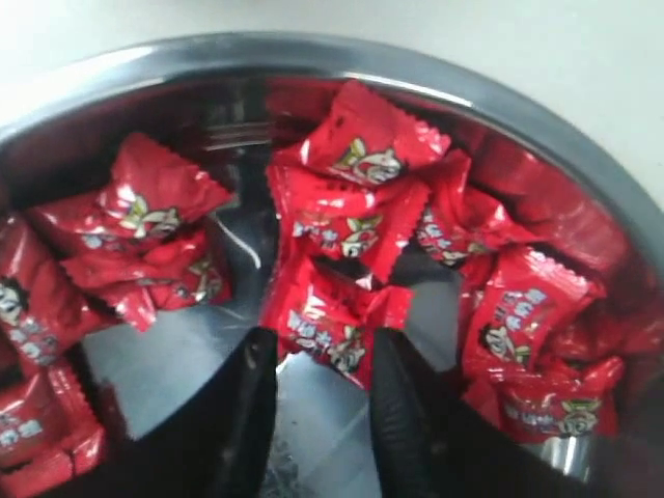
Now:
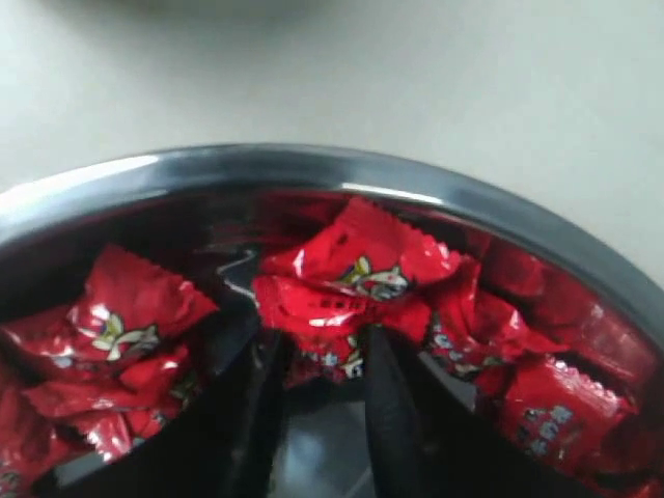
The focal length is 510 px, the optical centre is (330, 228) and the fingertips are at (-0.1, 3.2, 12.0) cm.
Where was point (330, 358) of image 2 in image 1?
[330, 234]
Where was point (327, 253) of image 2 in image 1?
[327, 136]
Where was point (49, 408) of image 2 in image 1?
[83, 278]
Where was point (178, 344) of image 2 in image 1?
[195, 231]
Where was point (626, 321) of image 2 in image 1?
[603, 213]
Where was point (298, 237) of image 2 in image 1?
[304, 130]
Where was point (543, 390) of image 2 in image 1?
[520, 275]
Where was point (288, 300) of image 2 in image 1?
[296, 184]
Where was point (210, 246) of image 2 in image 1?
[223, 142]
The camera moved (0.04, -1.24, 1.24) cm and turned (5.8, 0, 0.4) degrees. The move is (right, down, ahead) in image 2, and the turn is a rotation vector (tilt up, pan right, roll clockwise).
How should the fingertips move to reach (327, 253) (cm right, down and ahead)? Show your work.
In image 1: (327, 136)
Lens distortion: small
Corrected for the turn = (327, 136) rotated by (-5.8, 0, -0.4) degrees = (327, 189)
Parallax in y = 189 - 253 = -64 px
Pixels from centre = 189 - 228 = -39 px
Depth = (focal length · move down - pixels from centre · move ahead) / parallax = (510 · (-1.24) - (-39) · 1.24) / (-64) = (-632.4 - (-48.36)) / (-64) = -584.04 / (-64) = 9.1 cm
Right of the camera = (x - centre x) · depth / focal length = (327 - 330) · 9.1 / 510 = -0.1 cm
Down from the camera = (y - centre y) · depth / focal length = (253 - 228) · 9.1 / 510 = 0.4 cm
Offset = (right, down, depth) - fingertips = (-0.1, 0.4, 9.1) - (-0.1, 3.2, 12.0) = (0.0, -2.8, -2.9) cm
If I closed now, would that point be between the fingertips? no
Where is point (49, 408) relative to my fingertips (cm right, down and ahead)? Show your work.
In image 1: (83, 278)
Lens distortion: small
Corrected for the turn = (83, 278) rotated by (-5.8, 0, -0.4) degrees = (80, 333)
Parallax in y = 333 - 408 = -75 px
Pixels from centre = 333 - 228 = 105 px
Depth = (focal length · move down - pixels from centre · move ahead) / parallax = (510 · (-1.24) - 105 · 1.24) / (-75) = (-632.4 - 130.2) / (-75) = -762.6 / (-75) = 10.2 cm
Right of the camera = (x - centre x) · depth / focal length = (49 - 330) · 10.2 / 510 = -5.6 cm
Down from the camera = (y - centre y) · depth / focal length = (408 - 228) · 10.2 / 510 = 3.6 cm
Offset = (right, down, depth) - fingertips = (-5.6, 3.6, 10.2) - (-0.1, 3.2, 12.0) = (-5.5, 0.4, -1.8) cm
If I closed now, would that point be between the fingertips? no
